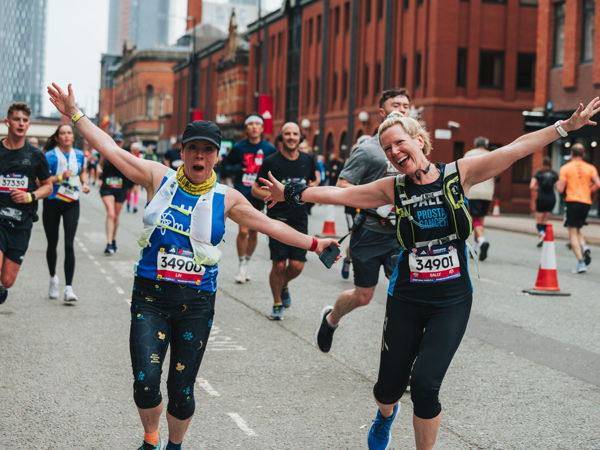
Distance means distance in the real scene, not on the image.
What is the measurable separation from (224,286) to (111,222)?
3953mm

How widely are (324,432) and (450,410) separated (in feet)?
3.22

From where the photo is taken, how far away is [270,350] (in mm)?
6586

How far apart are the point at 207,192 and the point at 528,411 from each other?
8.77 feet

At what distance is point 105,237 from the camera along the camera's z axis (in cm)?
1632

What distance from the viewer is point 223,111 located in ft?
238

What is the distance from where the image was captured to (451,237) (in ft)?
12.8

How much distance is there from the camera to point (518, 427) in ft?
15.4

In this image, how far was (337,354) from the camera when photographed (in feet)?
21.2

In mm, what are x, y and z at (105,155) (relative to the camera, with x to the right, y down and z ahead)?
(-989, -355, 3906)

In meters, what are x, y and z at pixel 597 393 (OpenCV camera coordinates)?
(2.15, 1.22, 5.49)

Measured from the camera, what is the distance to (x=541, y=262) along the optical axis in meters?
10.1

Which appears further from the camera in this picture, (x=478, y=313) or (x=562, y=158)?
(x=562, y=158)

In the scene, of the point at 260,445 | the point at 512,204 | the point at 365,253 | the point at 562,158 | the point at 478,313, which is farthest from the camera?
the point at 512,204

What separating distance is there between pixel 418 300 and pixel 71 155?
20.6ft

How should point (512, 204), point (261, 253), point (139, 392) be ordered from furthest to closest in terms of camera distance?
1. point (512, 204)
2. point (261, 253)
3. point (139, 392)

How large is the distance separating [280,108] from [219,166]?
116 feet

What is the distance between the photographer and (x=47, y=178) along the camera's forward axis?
7.11 metres

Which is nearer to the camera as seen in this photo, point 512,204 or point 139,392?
point 139,392

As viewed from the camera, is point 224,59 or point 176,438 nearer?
point 176,438

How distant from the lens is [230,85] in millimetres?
69780

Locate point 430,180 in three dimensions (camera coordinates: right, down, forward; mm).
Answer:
(674, -232, 3950)

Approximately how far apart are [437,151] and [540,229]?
17265mm
